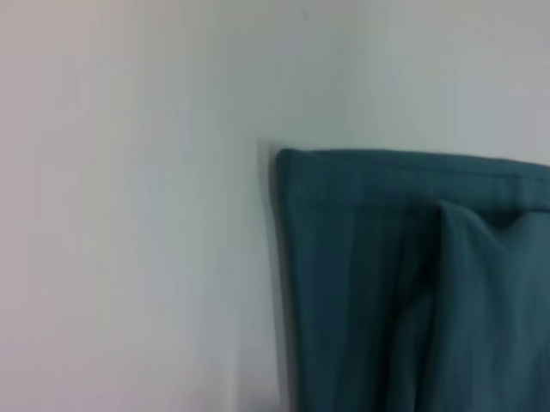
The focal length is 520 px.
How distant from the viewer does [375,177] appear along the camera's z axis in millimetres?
242

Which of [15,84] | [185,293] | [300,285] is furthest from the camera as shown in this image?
[300,285]

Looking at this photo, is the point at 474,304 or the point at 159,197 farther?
the point at 474,304

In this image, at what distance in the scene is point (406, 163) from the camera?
258 millimetres

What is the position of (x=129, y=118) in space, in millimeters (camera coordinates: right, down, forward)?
(-46, -30, 174)

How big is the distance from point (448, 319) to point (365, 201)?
6.1cm

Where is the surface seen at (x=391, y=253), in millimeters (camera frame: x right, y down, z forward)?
(56, 20, 242)

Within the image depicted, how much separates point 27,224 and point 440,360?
0.163 metres

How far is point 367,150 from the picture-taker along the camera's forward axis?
0.243 m

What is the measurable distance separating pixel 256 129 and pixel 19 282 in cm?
10.1

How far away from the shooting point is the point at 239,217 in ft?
0.642

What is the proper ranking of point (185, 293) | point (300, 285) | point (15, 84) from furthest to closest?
point (300, 285), point (185, 293), point (15, 84)

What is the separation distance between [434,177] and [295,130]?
92mm

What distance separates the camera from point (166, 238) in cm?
17.7

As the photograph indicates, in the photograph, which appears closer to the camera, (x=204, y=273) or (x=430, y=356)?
(x=204, y=273)

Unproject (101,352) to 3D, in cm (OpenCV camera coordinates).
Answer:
(-5.1, 4.3, 16.0)

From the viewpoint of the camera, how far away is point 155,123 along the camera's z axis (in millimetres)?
179

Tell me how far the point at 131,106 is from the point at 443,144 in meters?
0.173

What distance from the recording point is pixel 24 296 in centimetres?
14.9

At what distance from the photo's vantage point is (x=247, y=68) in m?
0.206

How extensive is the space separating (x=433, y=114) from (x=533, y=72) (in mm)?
122

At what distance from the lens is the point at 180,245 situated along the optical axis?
180mm

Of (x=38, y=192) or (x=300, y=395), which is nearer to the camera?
(x=38, y=192)
